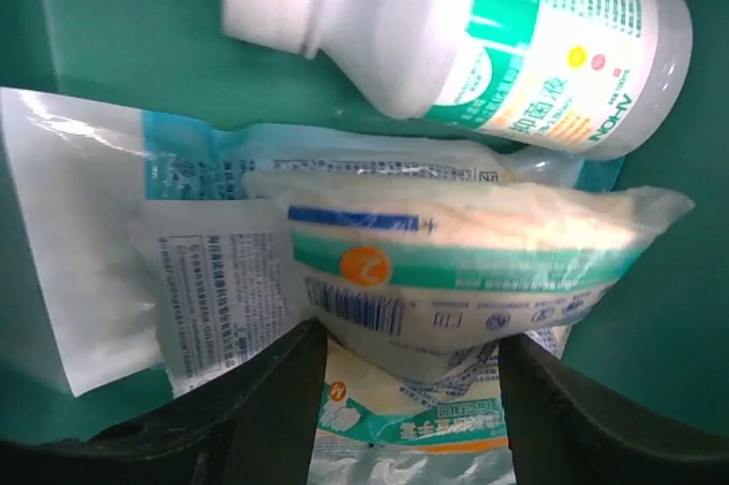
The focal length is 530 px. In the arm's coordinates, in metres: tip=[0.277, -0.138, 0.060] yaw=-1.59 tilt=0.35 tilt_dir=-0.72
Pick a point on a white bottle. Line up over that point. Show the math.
White bottle: at (531, 42)
Where the gripper would land: (410, 334)
Offset right in the picture ≈ 0.026 m
Offset up in the picture ≈ 0.078 m
Picture right, in the arm's axes = (cos(yaw), sin(yaw)) = (cos(-1.59), sin(-1.59)) = (-0.019, -1.000)
Picture up, in the arm's axes = (-sin(yaw), cos(yaw)) = (1.000, -0.019)
Move = offset right × picture right + offset up × picture up = 0.026 × (-0.019, -1.000) + 0.078 × (1.000, -0.019) = (0.078, -0.027) m
Goal = tip + move = (0.277, -0.138) + (0.078, -0.027) = (0.355, -0.165) m
Length of the move = √(0.078² + (-0.027)²) = 0.083 m
Lined up to begin with (within 0.02 m)? 0.083 ≥ 0.02, so no
